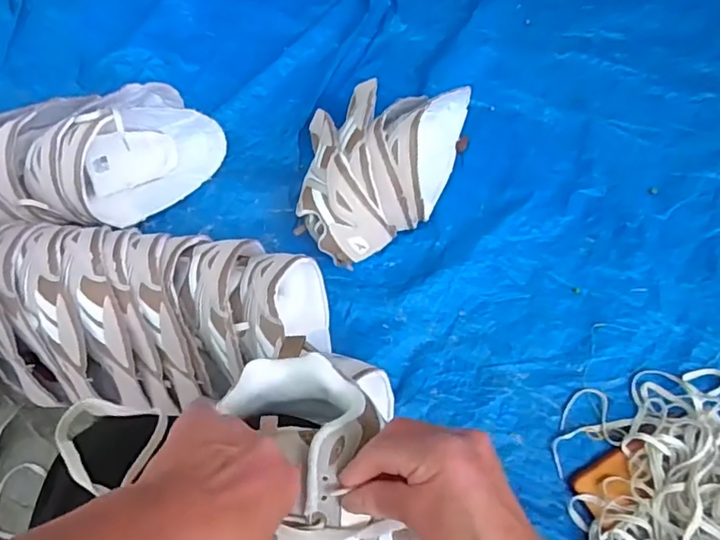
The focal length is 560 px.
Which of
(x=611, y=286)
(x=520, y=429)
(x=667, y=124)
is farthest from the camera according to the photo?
(x=667, y=124)

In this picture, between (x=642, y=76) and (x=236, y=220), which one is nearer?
(x=236, y=220)

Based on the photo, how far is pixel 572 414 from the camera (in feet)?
2.363

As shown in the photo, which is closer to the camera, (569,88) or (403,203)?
(403,203)

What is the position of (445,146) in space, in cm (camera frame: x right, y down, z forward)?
(13.3, -19.3, 88.7)

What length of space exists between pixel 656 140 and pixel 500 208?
26.3cm

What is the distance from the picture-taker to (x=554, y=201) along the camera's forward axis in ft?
2.790

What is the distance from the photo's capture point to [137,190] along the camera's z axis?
0.831 meters

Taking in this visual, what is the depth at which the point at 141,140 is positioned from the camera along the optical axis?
809mm

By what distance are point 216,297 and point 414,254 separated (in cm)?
30.7

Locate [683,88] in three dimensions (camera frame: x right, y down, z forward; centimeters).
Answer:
(51.7, -29.1, 93.7)

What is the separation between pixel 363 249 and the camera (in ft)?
2.418

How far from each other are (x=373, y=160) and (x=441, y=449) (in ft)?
1.595

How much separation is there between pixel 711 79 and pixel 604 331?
1.600 ft

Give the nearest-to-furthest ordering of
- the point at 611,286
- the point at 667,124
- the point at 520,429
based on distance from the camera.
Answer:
the point at 520,429
the point at 611,286
the point at 667,124

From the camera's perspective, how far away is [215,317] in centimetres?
63.2

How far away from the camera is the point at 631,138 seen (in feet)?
2.903

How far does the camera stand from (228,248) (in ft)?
2.201

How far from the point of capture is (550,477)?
69.7 cm

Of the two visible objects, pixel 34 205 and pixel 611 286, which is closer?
pixel 34 205

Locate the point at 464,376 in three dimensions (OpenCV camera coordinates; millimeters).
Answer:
(135, 139, 741)

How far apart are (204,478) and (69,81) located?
0.895 meters

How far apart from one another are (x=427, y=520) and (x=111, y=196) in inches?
28.04
